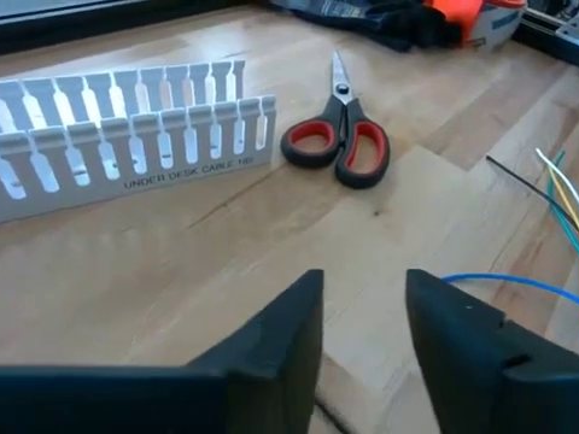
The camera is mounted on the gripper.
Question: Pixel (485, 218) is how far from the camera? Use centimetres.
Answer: 24.4 centimetres

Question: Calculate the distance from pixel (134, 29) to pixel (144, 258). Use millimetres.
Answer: 272 millimetres

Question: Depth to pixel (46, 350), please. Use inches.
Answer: 6.5 inches

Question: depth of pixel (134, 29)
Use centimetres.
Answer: 37.7 centimetres

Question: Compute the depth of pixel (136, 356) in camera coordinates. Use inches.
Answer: 6.6 inches

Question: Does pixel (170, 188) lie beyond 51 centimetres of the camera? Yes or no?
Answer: No

